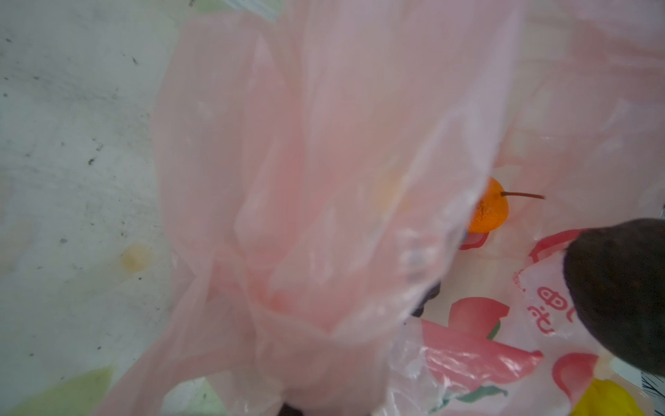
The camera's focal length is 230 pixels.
What's the range from the camera to the surface at x=100, y=86? Answer: About 121 millimetres.
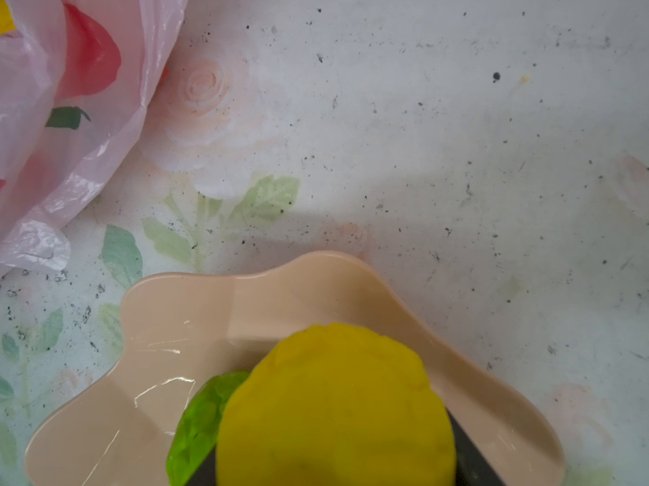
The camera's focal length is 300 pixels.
What's the range from the camera to the surface at x=420, y=8? Answer: About 192 millimetres.
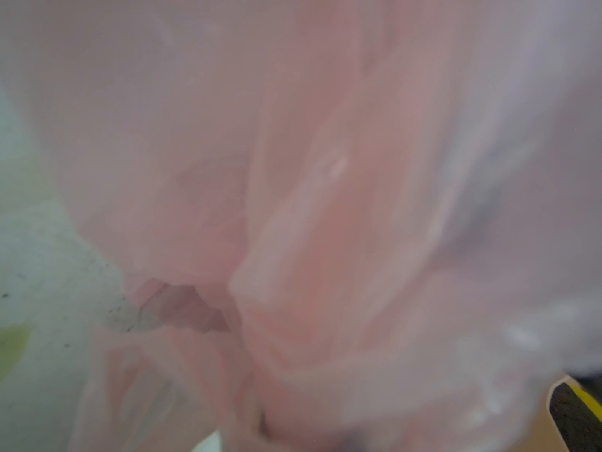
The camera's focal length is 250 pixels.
What's the range from the camera to the surface at x=15, y=317? Answer: About 79 millimetres.
